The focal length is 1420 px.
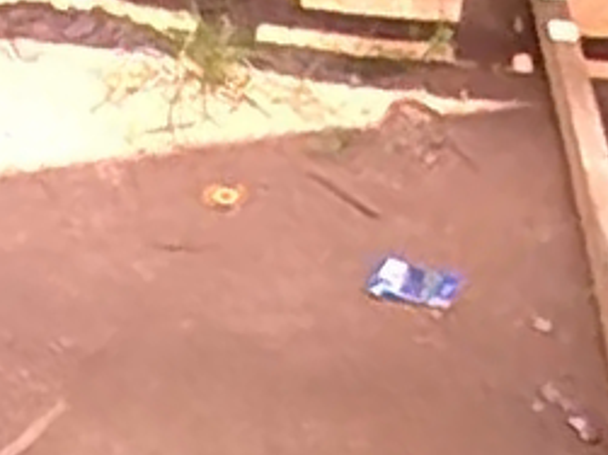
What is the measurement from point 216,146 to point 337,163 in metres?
0.17

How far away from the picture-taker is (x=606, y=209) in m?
1.75

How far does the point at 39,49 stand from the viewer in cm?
210.7

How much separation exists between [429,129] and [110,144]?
45.5 cm

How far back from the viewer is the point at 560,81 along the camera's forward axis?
203.3 centimetres

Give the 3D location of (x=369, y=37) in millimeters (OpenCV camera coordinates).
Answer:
(96, -286, 2159)

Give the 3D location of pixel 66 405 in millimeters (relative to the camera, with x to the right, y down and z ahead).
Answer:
(-253, 190, 1494)

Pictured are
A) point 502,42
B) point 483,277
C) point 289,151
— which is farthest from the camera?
point 502,42

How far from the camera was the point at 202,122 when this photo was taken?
2.00 meters

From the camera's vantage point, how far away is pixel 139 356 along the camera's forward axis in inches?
61.48

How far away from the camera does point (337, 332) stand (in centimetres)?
161.6

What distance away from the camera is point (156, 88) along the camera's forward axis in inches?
80.52

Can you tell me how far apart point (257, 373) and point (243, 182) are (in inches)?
15.24

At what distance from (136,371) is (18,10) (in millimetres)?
867

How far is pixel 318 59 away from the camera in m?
2.10

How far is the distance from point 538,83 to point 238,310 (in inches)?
27.06

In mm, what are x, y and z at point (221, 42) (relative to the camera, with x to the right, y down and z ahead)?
(-120, -268, 2059)

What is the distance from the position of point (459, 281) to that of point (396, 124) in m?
0.42

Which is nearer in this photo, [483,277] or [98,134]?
[483,277]

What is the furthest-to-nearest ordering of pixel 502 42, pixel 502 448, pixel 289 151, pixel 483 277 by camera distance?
pixel 502 42 → pixel 289 151 → pixel 483 277 → pixel 502 448

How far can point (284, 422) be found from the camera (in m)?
1.48

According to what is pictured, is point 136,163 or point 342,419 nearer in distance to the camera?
point 342,419
